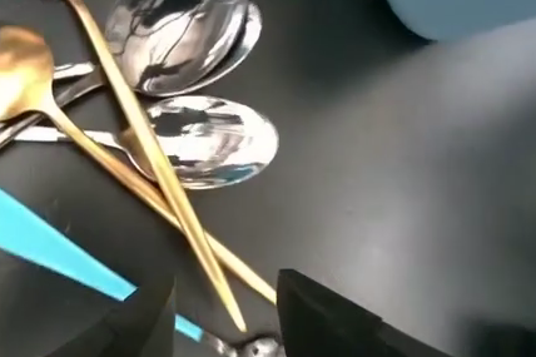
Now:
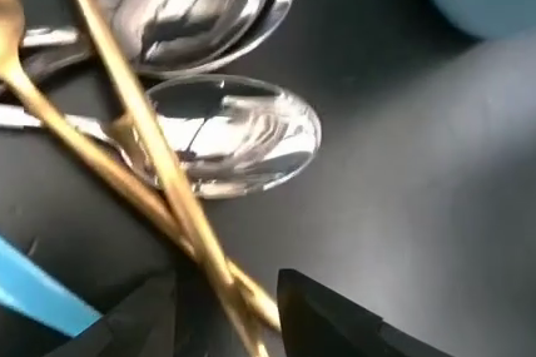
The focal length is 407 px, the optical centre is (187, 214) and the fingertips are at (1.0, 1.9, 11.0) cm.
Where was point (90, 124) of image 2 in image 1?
[104, 135]
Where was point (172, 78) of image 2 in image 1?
[164, 98]
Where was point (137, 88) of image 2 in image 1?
[138, 108]
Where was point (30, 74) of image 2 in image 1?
[60, 102]
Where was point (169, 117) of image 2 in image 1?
[162, 129]
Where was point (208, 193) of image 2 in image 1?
[190, 187]
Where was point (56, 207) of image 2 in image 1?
[82, 197]
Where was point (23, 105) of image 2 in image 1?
[56, 127]
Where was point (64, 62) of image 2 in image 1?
[84, 90]
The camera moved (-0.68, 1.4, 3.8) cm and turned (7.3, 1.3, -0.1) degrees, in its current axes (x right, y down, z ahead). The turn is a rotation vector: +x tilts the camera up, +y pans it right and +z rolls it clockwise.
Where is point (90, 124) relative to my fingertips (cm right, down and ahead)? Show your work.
Same point in image 1: (104, 135)
Lens distortion: small
With the camera's turn undone = (104, 135) rotated by (-7.3, -1.3, 0.1) degrees = (96, 187)
Disparity in y = 187 - 124 = 63 px
Pixels from centre = 187 - 214 = -27 px
Depth = (focal length * move down - pixels from centre * move ahead) / disparity = (407 * 1.4 - (-27) * 3.8) / 63 = (569.8 - (-102.6)) / 63 = 672.4 / 63 = 10.7 cm
Right of the camera = (x - centre x) * depth / focal length = (90 - 187) * 10.7 / 407 = -2.6 cm
Down from the camera = (y - centre y) * depth / focal length = (124 - 214) * 10.7 / 407 = -2.4 cm
From the fingertips = (right, down, depth) - fingertips = (-2.6, -2.4, 10.7) - (1.0, 1.9, 11.0) = (-3.6, -4.3, -0.3) cm
Between the fingers? no
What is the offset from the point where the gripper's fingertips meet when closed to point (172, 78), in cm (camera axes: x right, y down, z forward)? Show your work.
Same point in image 1: (164, 98)
Lens distortion: small
With the camera's turn undone = (164, 98) rotated by (-7.3, -1.3, 0.1) degrees = (156, 152)
Disparity in y = 152 - 78 = 74 px
Pixels from centre = 152 - 214 = -62 px
Depth = (focal length * move down - pixels from centre * move ahead) / disparity = (407 * 1.4 - (-62) * 3.8) / 74 = (569.8 - (-235.6)) / 74 = 805.4 / 74 = 10.9 cm
Right of the camera = (x - centre x) * depth / focal length = (172 - 187) * 10.9 / 407 = -0.4 cm
Down from the camera = (y - centre y) * depth / focal length = (78 - 214) * 10.9 / 407 = -3.6 cm
From the fingertips = (right, down, depth) - fingertips = (-0.4, -3.6, 10.9) - (1.0, 1.9, 11.0) = (-1.4, -5.5, -0.1) cm
Between the fingers? no
